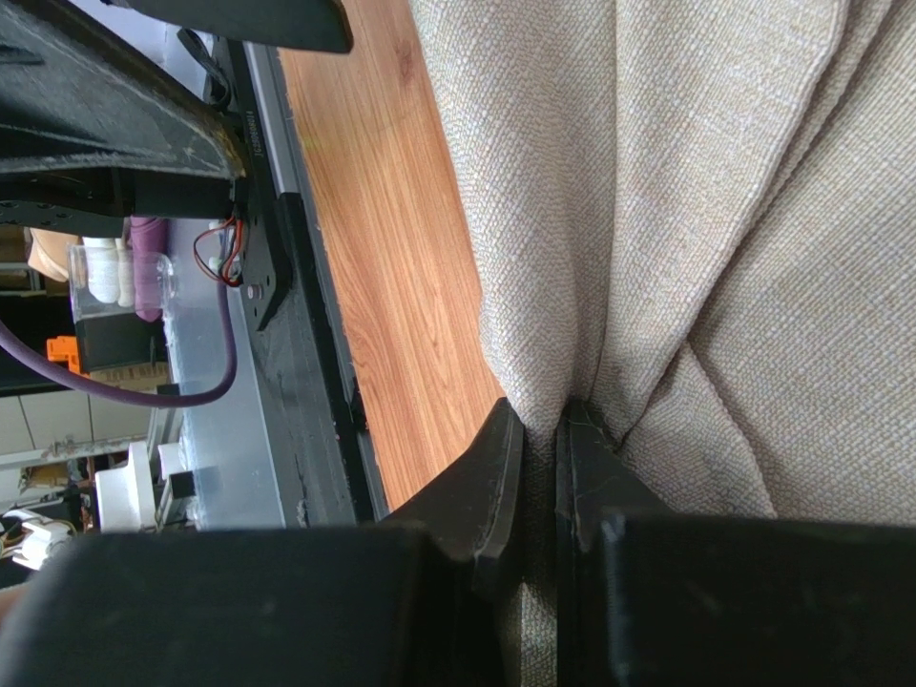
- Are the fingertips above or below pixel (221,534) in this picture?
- Above.
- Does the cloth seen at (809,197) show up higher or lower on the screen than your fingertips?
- Higher.
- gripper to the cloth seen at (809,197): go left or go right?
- Right.
